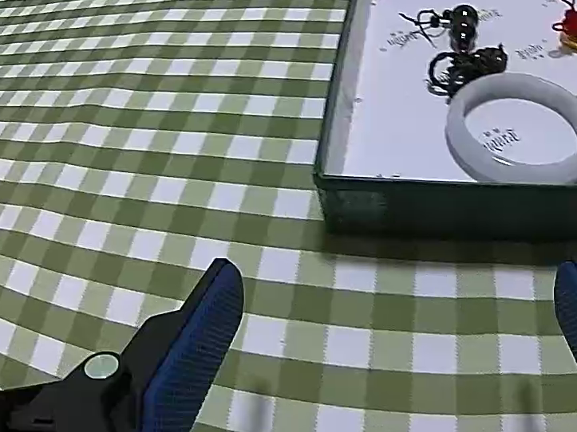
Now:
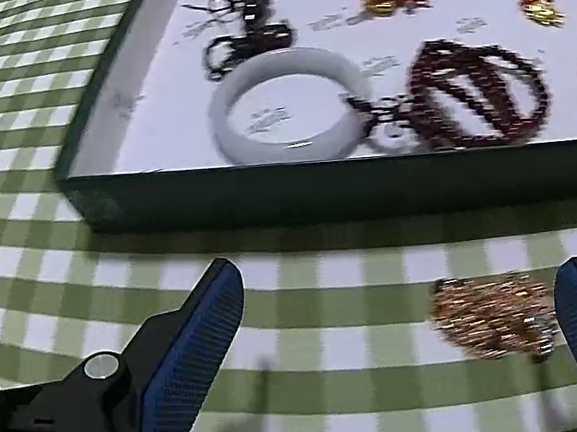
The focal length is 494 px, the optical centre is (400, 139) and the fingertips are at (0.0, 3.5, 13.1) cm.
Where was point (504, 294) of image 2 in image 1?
out of view
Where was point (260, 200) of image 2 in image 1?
[502, 216]
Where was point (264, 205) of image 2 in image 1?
[506, 221]
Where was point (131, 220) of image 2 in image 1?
[381, 225]
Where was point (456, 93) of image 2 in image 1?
out of view
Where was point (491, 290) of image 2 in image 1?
out of view
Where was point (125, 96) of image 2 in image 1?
[348, 96]
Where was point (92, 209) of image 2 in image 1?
[344, 210]
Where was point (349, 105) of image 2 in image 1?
out of view
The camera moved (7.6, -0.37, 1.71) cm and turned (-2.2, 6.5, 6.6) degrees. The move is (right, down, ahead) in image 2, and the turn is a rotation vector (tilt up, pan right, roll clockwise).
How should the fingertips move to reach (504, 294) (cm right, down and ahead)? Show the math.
Same point in image 1: out of view, so can't triangulate
Depth ≈ 14.9 cm
Right of the camera ≈ 3.3 cm
Down from the camera ≈ 4.9 cm
From the fingertips = (right, down, depth) - fingertips = (3.3, 4.9, 14.9) - (0.0, 3.5, 13.1) = (3.3, 1.4, 1.8) cm
Would the fingertips close on that exact spot? no
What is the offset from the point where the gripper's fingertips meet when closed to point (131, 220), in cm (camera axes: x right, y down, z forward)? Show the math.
Same point in image 1: (381, 225)
Lens distortion: too large to triangulate
Depth ≈ 15.9 cm
Right of the camera ≈ -9.8 cm
Down from the camera ≈ 2.9 cm
From the fingertips = (right, down, depth) - fingertips = (-9.8, 2.9, 15.9) - (0.0, 3.5, 13.1) = (-9.8, -0.6, 2.8) cm
Would the fingertips close on that exact spot? no
